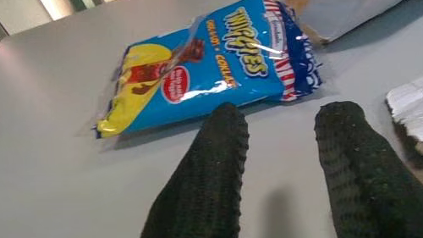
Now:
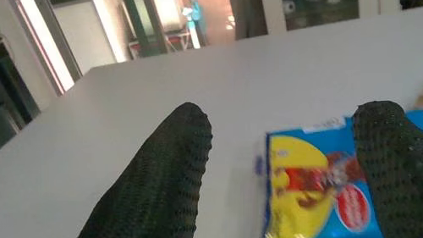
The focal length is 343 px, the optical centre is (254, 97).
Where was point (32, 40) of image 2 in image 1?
out of view
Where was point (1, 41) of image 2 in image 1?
out of view
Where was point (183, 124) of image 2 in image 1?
on the gripper
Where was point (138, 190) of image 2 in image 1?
on the gripper
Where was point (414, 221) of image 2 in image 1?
on the gripper
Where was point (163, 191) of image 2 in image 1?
on the gripper
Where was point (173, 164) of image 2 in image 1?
on the gripper
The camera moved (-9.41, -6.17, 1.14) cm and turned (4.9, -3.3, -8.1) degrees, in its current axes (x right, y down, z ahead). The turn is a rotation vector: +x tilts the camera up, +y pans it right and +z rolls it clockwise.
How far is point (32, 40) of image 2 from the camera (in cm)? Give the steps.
Same point in image 1: out of view, so can't triangulate
Depth ≈ 142.2 cm
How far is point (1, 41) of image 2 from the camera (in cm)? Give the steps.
Same point in image 1: out of view, so can't triangulate
Depth ≈ 117.0 cm
